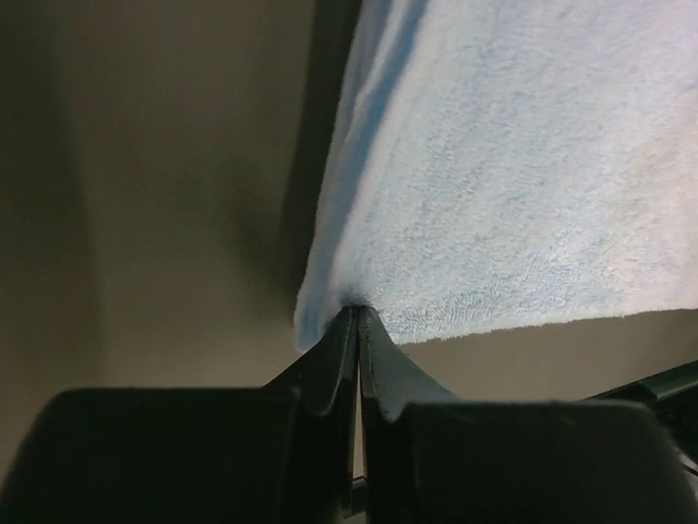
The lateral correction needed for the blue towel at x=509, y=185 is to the right.
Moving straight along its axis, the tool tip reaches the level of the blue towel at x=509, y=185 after 0.031 meters.
